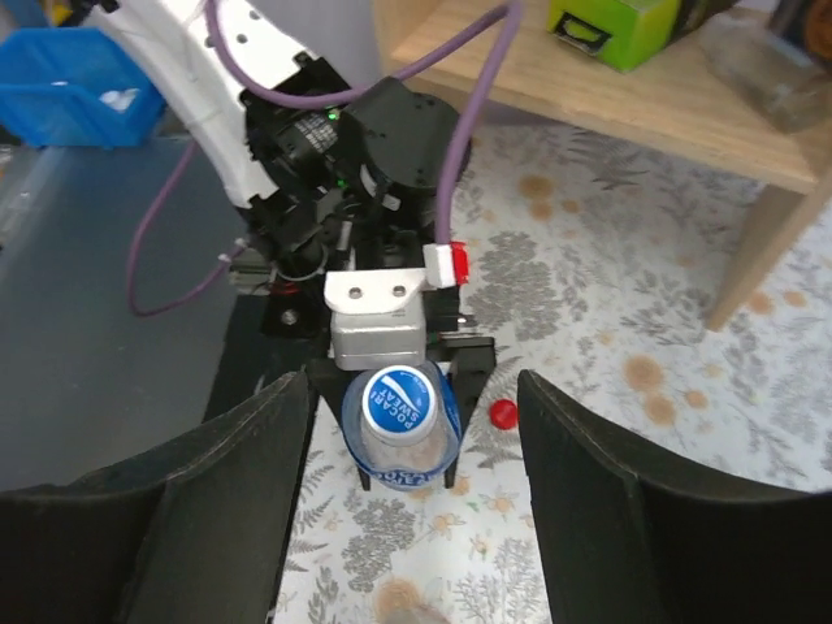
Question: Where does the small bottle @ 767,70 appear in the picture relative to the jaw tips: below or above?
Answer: above

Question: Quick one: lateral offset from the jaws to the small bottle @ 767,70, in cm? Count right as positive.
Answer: 26.5

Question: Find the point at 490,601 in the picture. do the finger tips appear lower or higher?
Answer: higher

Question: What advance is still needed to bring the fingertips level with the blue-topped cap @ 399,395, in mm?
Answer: 21

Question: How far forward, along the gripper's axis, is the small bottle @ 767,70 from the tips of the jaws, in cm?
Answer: 30.8

